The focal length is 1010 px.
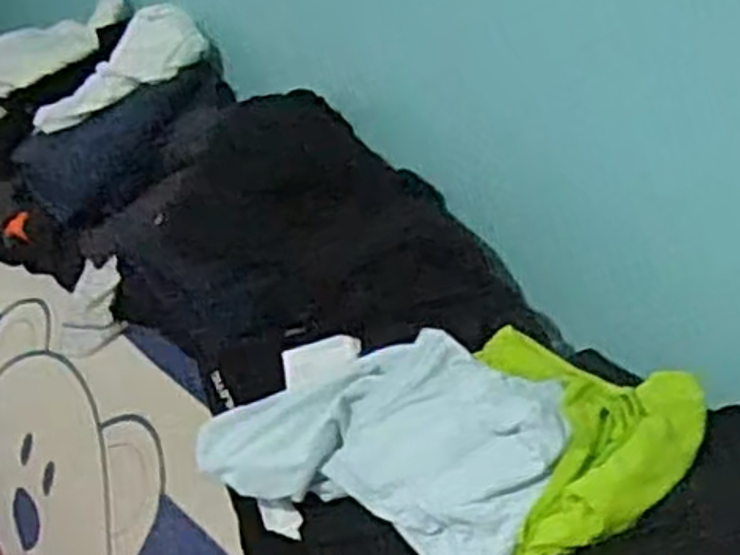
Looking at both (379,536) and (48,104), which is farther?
(48,104)

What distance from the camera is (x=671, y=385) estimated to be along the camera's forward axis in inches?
28.89

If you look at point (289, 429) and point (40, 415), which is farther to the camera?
point (40, 415)

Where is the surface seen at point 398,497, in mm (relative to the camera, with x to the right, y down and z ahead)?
(20, 156, 719)

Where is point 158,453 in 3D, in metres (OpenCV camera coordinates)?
(-0.223, 0.186, 1.049)

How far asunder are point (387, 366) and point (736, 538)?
0.295 metres

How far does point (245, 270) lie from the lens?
3.292 ft

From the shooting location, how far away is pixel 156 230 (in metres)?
1.057

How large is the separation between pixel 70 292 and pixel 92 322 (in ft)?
0.230

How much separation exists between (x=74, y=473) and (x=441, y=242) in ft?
1.763

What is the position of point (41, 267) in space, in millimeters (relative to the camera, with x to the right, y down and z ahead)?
(-423, -13, 1273)

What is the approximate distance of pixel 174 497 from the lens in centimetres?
100.9

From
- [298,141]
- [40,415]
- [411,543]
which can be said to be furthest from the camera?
[40,415]

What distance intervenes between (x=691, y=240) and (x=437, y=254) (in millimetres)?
205

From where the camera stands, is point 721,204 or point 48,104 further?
point 48,104

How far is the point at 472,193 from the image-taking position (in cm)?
95.5

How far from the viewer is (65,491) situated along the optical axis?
1153mm

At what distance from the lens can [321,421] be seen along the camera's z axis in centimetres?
77.9

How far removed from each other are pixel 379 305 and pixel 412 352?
0.089m

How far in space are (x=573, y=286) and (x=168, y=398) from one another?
0.450 meters

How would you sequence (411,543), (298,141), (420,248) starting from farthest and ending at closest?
(298,141), (420,248), (411,543)

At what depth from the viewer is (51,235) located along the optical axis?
4.101 ft

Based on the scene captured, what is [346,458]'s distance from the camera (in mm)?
755
